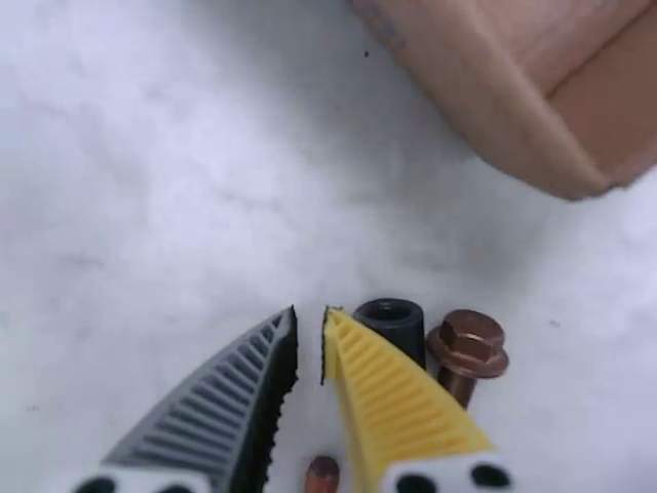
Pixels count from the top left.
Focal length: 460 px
I want to know how far the spot at (586, 222) is from the camera. About 4.6 in
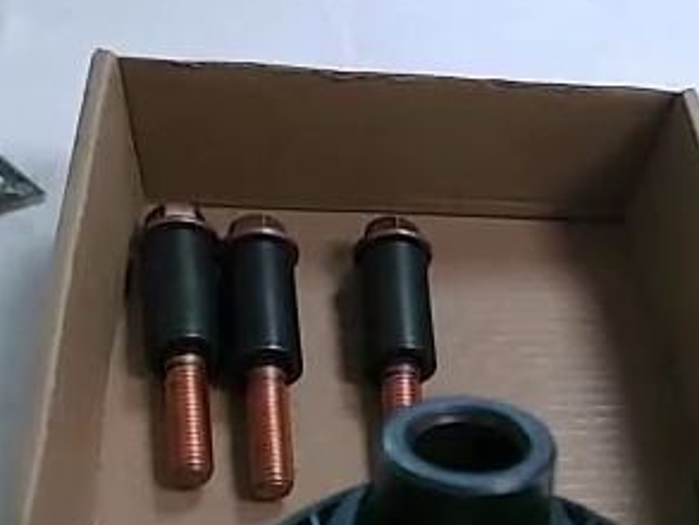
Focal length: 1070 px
I want to know how far the spot at (27, 41) is from the camera. About 13.6 in
